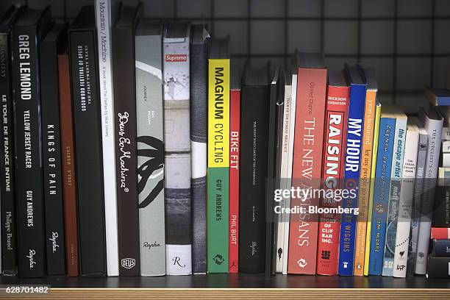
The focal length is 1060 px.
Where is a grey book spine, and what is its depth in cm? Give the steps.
Location: (150, 152)
Opposite edges: (148, 35), (152, 273)
Apparent size = √((152 − 148)² + (273 − 35)²) = 238 px
Real size ≈ 27.0 cm
Distance = focal length × real size ÷ apparent size = 1060 × 27.0 ÷ 238 = 120.3 cm
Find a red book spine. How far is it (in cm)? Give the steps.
Location: (67, 167)
Opposite edges: (65, 54), (73, 275)
Apparent size = √((73 − 65)² + (275 − 54)²) = 221 px
Real size ≈ 25.1 cm
Distance = focal length × real size ÷ apparent size = 1060 × 25.1 ÷ 221 = 120.4 cm
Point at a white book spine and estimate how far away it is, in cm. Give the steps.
Location: (290, 171)
Opposite edges: (284, 273), (295, 73)
Apparent size = √((295 − 284)² + (273 − 73)²) = 200 px
Real size ≈ 23.0 cm
Distance = focal length × real size ÷ apparent size = 1060 × 23.0 ÷ 200 = 121.9 cm
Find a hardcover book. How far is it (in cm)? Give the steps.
Location: (29, 140)
Opposite edges: (26, 9), (31, 276)
Apparent size = √((31 − 26)² + (276 − 9)²) = 267 px
Real size ≈ 30.1 cm
Distance = focal length × real size ÷ apparent size = 1060 × 30.1 ÷ 267 = 119.5 cm
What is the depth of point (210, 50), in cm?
120.8
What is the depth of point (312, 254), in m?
1.237
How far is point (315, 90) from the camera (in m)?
1.192
